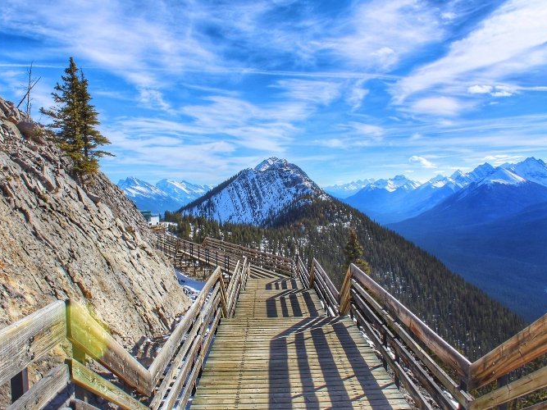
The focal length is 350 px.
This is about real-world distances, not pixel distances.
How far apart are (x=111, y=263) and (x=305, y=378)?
9.11 meters

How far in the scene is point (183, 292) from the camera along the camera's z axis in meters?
17.4

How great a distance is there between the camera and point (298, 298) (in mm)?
13026

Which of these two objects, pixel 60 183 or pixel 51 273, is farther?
pixel 60 183

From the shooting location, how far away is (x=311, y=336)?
25.7 feet

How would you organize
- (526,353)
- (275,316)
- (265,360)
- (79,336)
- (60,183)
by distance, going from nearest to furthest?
(79,336) < (526,353) < (265,360) < (275,316) < (60,183)

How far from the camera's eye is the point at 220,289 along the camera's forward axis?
924 centimetres

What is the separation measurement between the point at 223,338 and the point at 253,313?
126 inches

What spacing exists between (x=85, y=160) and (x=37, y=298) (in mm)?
8208

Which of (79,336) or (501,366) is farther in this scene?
(501,366)

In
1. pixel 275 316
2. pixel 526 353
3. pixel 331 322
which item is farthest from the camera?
pixel 275 316

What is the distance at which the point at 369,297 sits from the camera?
7.44 m

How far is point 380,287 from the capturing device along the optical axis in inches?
268

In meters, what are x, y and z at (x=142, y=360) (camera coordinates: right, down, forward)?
(-3.83, 4.53, 10.03)

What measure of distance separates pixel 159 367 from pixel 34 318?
2.15 m

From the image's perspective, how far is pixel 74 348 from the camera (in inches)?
98.5

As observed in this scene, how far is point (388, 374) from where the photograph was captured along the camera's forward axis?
241 inches

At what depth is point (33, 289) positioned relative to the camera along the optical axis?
8130mm

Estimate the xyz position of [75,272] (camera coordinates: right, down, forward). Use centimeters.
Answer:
(-590, 201, 1013)

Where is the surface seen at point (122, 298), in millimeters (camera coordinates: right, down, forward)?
(-5086, 3137, 11554)

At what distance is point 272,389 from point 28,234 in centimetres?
825

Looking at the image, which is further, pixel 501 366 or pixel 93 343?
pixel 501 366

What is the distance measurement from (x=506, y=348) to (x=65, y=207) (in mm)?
12930
